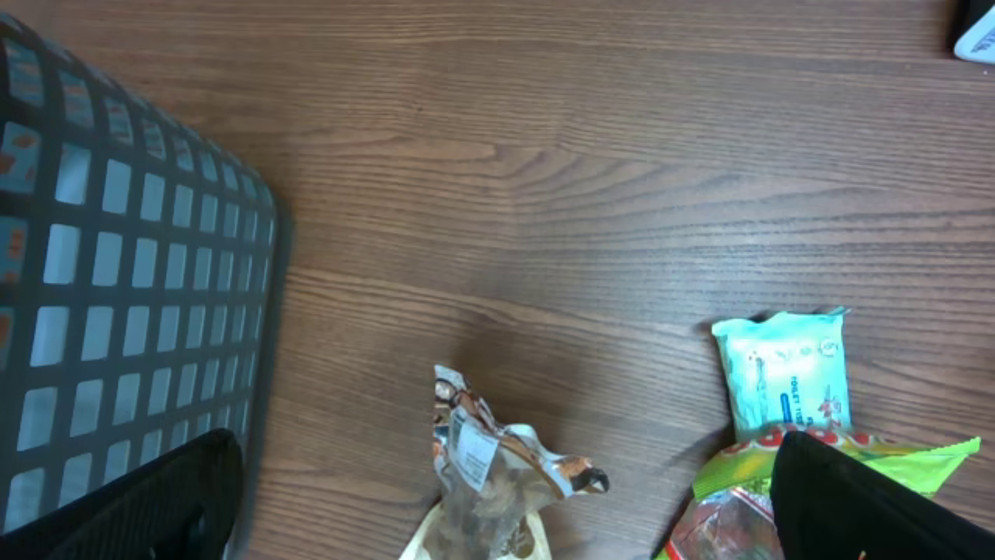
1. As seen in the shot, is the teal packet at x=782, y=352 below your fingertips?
no
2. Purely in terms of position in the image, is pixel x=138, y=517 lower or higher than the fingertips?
lower
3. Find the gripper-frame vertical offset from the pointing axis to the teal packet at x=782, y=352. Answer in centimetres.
down: 11.2
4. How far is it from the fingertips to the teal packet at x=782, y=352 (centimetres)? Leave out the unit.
29.4
